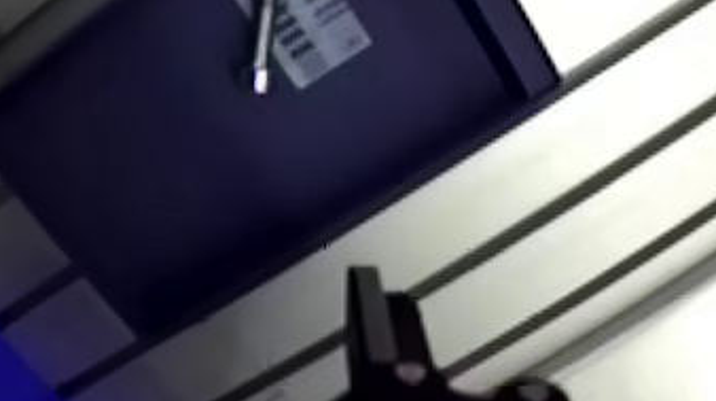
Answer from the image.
Depth-wise, of pixel x=32, y=22 and pixel x=397, y=259, the nearer is pixel x=32, y=22.
Depth-wise, of pixel x=359, y=293 and pixel x=109, y=117, the nearer is pixel x=359, y=293.
By my estimate, pixel x=401, y=189 is 35 cm from the camera.
The distance between the lens and pixel x=577, y=225 is 37 cm.
The distance from the camera to pixel x=581, y=189 comes out to 37 cm.
